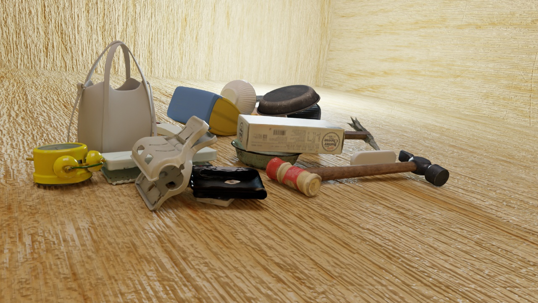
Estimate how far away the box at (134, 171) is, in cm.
69.0
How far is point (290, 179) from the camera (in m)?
0.667
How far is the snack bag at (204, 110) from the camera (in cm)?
109.5
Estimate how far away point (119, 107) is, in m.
0.673
